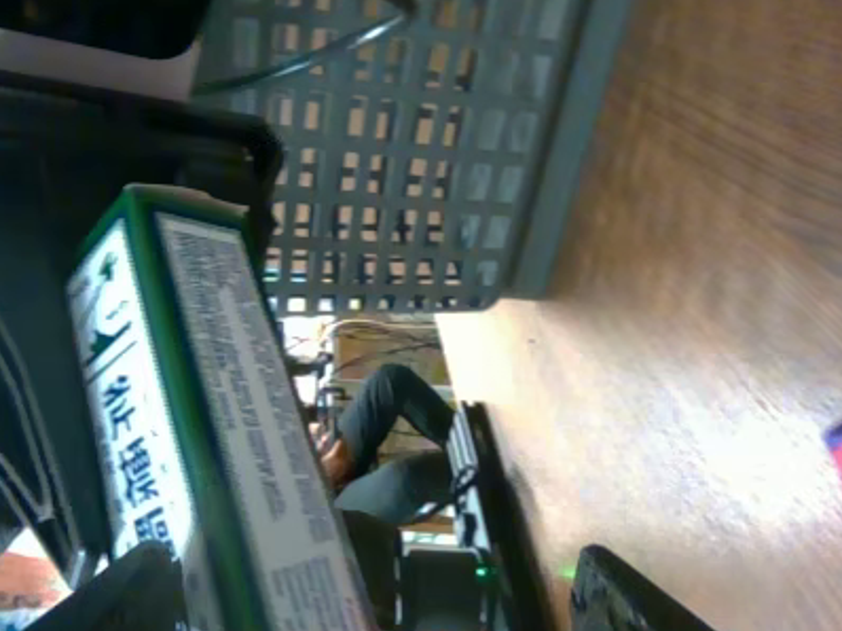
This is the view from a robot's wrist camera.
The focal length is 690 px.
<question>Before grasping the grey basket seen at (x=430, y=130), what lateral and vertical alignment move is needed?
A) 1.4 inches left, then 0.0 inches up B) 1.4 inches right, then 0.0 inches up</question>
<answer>B</answer>
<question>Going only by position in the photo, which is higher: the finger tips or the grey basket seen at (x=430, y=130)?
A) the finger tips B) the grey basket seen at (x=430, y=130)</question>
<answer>B</answer>
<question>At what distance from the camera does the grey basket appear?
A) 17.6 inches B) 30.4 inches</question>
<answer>A</answer>
